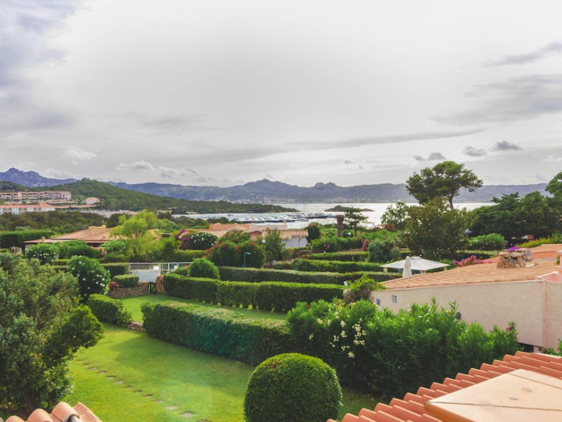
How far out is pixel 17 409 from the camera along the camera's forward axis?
28.1ft

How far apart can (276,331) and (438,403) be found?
826cm

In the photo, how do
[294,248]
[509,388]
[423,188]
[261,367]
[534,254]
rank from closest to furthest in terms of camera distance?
[509,388] < [261,367] < [534,254] < [294,248] < [423,188]

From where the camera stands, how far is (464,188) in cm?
6209

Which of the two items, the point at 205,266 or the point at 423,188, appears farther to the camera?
the point at 423,188

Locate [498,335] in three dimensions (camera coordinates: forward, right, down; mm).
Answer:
(6961, 3493, 2001)

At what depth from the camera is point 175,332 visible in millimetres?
14289

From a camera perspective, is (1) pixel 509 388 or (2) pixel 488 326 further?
(2) pixel 488 326

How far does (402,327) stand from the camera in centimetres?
812

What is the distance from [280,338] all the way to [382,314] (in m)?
3.13

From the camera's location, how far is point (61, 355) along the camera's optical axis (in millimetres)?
8305

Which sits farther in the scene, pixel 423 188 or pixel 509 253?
pixel 423 188

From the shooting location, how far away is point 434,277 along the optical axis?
1321 cm

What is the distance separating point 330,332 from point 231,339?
3.71 metres

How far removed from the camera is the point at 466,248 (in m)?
33.2

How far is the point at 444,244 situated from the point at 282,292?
1143cm

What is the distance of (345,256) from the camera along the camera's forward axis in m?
31.0

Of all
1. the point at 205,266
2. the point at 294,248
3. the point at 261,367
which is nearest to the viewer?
the point at 261,367

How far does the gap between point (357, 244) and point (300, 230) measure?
40.2 feet

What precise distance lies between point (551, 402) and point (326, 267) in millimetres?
22346

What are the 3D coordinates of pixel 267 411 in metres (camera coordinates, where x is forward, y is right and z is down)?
(6.70, -0.21, 3.11)

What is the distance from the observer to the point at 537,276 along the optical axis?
871 centimetres

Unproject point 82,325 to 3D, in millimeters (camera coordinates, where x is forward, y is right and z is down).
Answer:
(8391, -3849, 2209)
